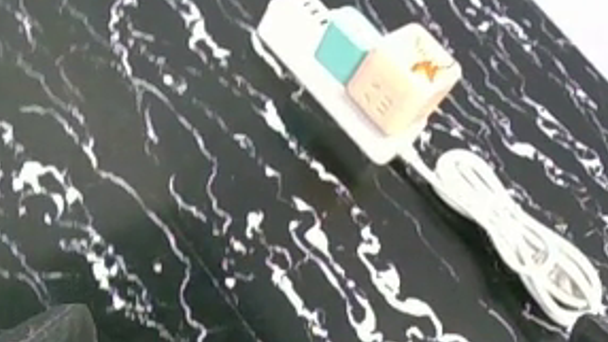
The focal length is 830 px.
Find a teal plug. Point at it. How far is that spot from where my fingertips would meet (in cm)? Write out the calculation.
Where the fingertips would meet: at (332, 334), depth ~ 14.9 cm
Teal plug: at (347, 39), depth ~ 62.5 cm
Forward = object depth - fingertip depth = 62.5 - 14.9 = 47.6 cm
Right of the fingertips ~ 0.5 cm
Down from the fingertips ~ -16.0 cm
Total distance = sqrt(forward**2 + right**2 + down**2) = sqrt(47.6**2 + 0.5**2 + (-16.0)**2) = 50.2 cm
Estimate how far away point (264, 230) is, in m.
0.59
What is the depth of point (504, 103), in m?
0.78
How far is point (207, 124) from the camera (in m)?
0.62
